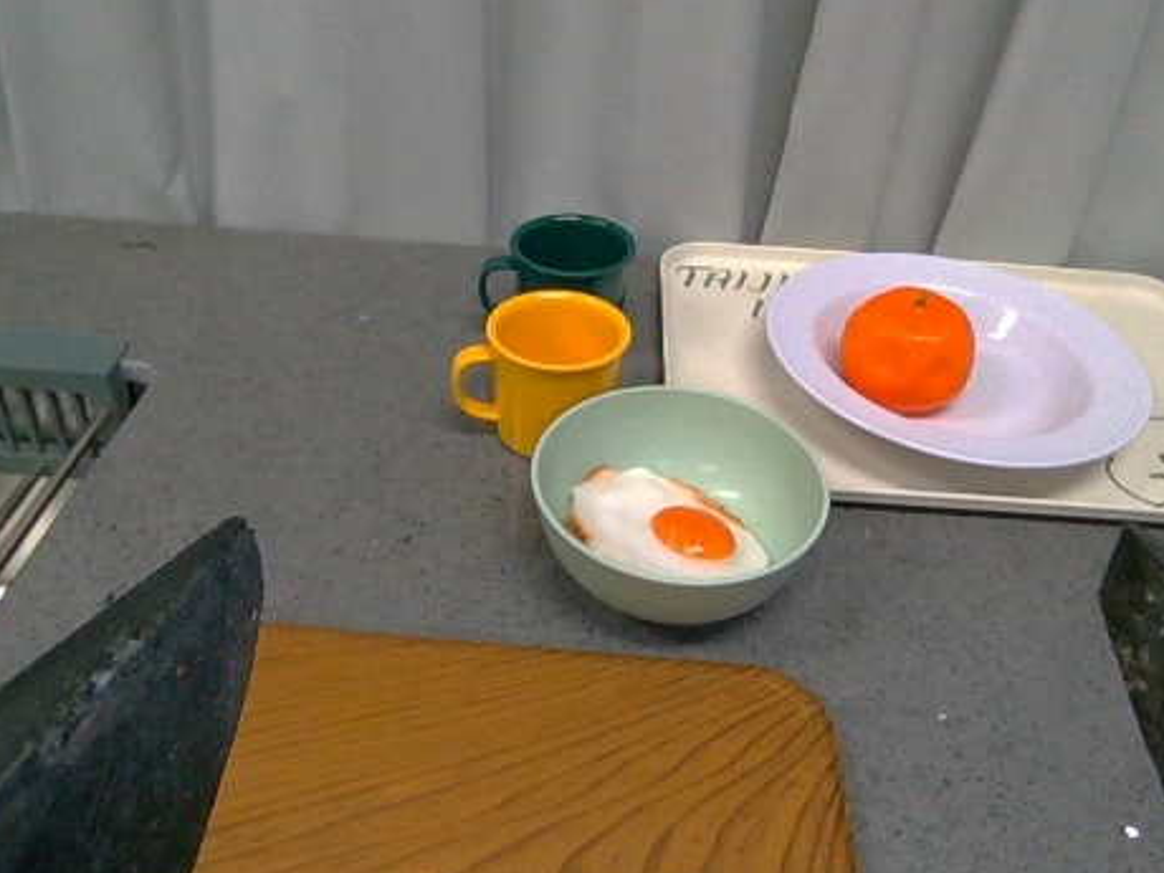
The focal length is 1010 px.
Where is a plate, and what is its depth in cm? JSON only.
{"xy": [1056, 396], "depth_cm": 61.8}
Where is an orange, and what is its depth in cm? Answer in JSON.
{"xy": [912, 337], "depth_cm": 56.3}
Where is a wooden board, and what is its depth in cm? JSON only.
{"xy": [433, 800], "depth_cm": 35.9}
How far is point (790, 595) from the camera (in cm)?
47.3
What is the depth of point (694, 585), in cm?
39.7
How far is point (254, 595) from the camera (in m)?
0.099
